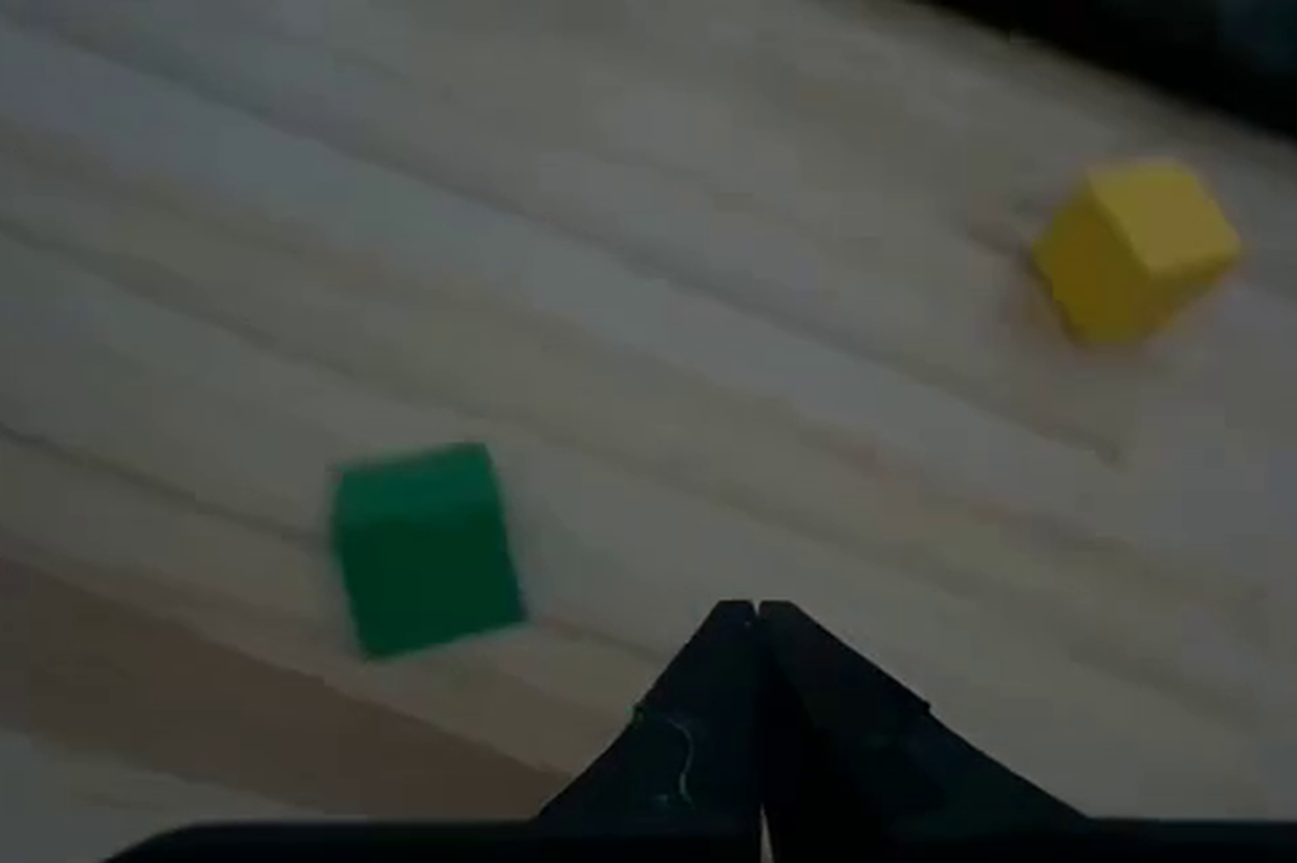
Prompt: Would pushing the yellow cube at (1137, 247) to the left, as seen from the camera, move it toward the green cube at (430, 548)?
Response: Yes

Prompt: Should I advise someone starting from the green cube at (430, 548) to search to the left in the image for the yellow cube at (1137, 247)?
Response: No

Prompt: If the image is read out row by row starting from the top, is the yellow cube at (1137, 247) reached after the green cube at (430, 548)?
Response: No

